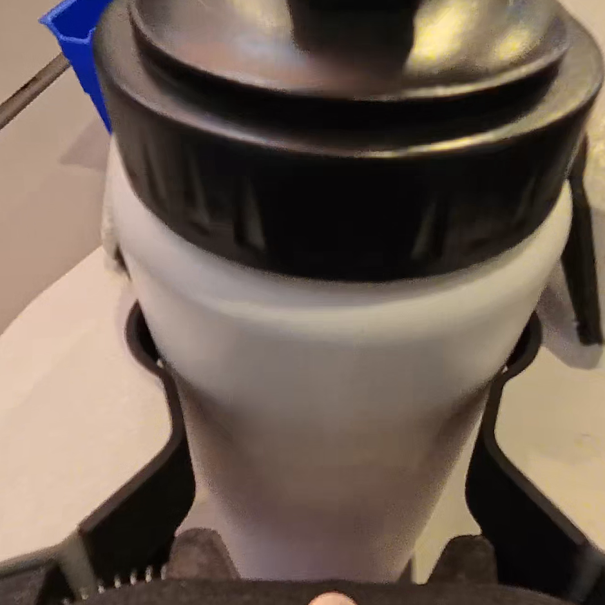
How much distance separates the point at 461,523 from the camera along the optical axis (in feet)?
0.773

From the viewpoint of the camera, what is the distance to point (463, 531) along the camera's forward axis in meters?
0.233

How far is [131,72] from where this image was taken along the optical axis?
0.182 ft

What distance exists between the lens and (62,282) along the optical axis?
0.106 m

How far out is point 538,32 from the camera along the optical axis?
0.055 m

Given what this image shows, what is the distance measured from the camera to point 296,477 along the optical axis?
9.3cm

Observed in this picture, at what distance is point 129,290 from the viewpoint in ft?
0.339

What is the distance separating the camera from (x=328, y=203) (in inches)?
1.99

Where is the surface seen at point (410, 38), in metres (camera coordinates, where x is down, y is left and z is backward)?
(-0.029, -0.012, -0.053)

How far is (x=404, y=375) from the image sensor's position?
0.069 metres
